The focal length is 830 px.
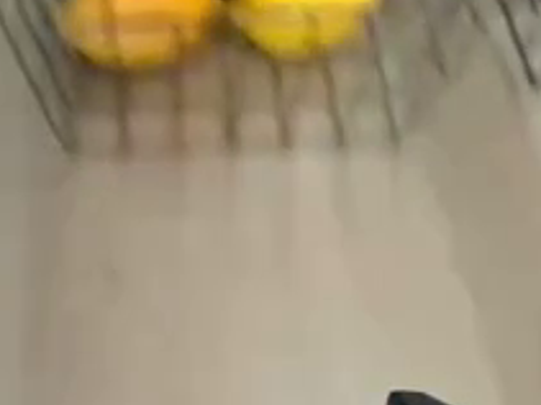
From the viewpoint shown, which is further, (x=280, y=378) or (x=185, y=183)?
(x=185, y=183)

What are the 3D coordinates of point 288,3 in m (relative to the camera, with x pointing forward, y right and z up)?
(0.431, 0.006, 0.096)

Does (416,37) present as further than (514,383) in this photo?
Yes

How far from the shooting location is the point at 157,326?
348mm

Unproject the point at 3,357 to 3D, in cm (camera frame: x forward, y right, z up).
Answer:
(33.1, -11.0, -6.4)

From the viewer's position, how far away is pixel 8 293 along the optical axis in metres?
0.350

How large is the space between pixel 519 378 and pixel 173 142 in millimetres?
184

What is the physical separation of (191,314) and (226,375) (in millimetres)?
32

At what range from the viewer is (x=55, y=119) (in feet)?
1.362

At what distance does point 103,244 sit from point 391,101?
0.527 ft

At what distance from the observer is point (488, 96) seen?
1.459 feet

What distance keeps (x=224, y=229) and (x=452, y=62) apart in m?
0.155

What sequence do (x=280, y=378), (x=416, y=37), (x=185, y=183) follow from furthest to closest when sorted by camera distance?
(x=416, y=37) > (x=185, y=183) > (x=280, y=378)

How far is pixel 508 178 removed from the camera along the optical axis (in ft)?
1.356

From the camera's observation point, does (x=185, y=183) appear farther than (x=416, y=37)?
No

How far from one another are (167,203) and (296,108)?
8.5 centimetres

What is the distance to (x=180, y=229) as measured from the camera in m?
0.380

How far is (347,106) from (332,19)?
43mm

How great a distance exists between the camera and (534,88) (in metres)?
0.450

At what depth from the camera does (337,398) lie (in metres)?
0.337

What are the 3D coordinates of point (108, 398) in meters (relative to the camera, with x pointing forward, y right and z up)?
(0.325, -0.064, -0.078)

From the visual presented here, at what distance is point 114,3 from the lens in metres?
0.415

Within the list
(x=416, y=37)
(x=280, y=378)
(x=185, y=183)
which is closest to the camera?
(x=280, y=378)
